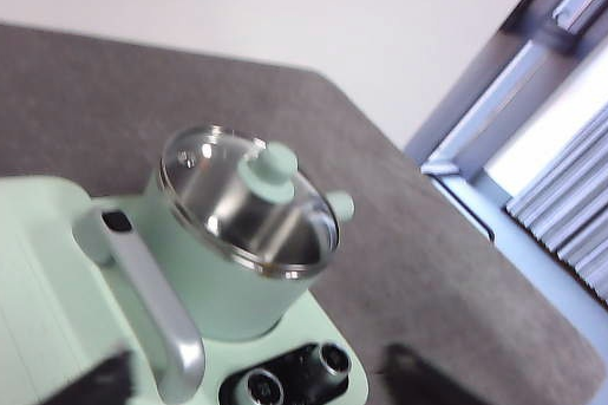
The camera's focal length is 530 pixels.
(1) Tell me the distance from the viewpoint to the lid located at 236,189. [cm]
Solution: Maybe 38.2 cm.
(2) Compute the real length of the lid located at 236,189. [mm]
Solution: Around 151 mm long.
